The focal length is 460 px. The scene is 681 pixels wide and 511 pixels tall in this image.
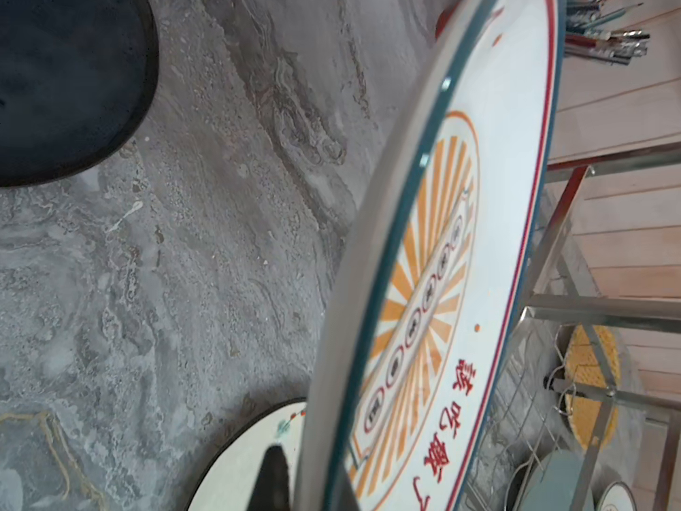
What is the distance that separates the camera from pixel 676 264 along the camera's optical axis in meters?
0.726

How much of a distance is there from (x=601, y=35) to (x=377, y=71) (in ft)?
0.640

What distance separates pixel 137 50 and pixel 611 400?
0.623m

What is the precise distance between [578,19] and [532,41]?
1.066ft

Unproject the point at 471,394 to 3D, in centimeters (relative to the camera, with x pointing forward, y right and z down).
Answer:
(21.6, 5.7, 5.7)

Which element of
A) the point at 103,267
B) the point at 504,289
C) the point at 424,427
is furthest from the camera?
the point at 103,267

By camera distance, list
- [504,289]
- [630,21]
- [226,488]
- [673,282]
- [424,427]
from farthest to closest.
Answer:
[673,282], [630,21], [226,488], [504,289], [424,427]

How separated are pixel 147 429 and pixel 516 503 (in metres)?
0.455

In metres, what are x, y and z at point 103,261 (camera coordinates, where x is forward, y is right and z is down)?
(0.283, -0.153, 0.003)

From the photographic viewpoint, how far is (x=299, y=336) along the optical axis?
1.269 ft

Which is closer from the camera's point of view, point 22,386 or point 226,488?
point 22,386

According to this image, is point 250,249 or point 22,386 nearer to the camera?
point 22,386

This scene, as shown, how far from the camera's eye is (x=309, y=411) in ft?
0.214

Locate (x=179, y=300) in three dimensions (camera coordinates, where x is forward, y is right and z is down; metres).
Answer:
(0.317, -0.114, 0.029)

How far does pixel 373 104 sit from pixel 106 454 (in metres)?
0.351

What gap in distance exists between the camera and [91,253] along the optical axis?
0.278m

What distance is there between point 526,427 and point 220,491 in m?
0.442

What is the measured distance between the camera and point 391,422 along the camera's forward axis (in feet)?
0.508

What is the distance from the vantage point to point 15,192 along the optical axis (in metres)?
0.250

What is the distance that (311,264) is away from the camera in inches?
15.62

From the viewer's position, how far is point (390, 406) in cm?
15.3

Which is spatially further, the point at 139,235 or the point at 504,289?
the point at 139,235

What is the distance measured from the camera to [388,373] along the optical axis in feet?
0.482
